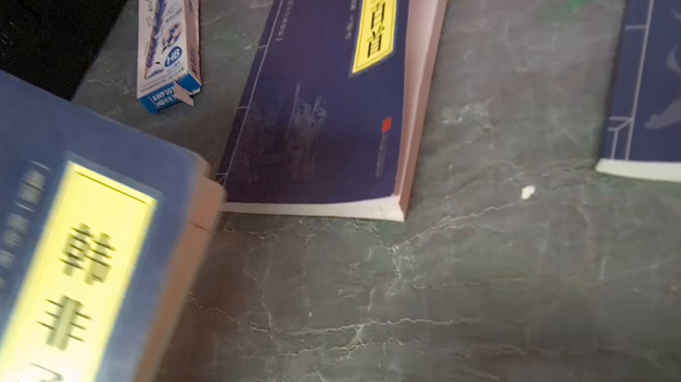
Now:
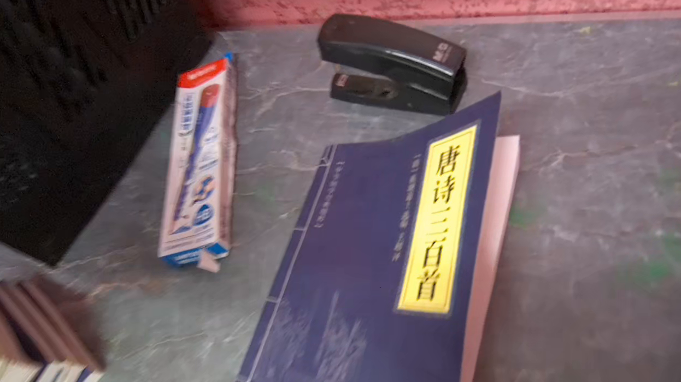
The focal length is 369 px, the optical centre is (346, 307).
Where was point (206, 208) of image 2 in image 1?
[176, 49]
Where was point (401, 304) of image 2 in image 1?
[355, 68]
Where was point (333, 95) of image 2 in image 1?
out of view
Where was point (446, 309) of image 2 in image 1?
[391, 50]
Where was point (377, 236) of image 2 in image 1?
[330, 26]
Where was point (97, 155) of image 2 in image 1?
[69, 30]
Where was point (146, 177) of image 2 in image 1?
[118, 51]
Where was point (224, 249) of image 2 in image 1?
[197, 84]
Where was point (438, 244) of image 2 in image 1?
[381, 3]
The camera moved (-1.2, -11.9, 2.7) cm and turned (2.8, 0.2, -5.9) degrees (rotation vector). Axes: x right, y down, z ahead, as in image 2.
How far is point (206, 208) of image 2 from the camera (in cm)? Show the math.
Same point in image 1: (176, 49)
Lens distortion: small, but non-square pixels can throw off triangulation
Depth by eye: about 27.0 cm
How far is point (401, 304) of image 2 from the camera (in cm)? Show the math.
Same point in image 1: (355, 68)
Lens distortion: small, but non-square pixels can throw off triangulation
Depth by eye: about 19.7 cm
